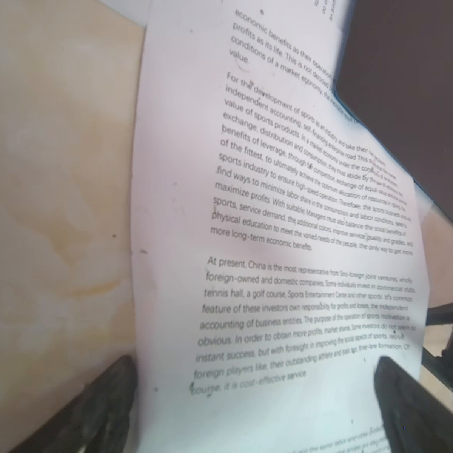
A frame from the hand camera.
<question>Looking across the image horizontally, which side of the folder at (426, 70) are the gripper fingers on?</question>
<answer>left</answer>
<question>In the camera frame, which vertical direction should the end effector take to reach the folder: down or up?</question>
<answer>up</answer>
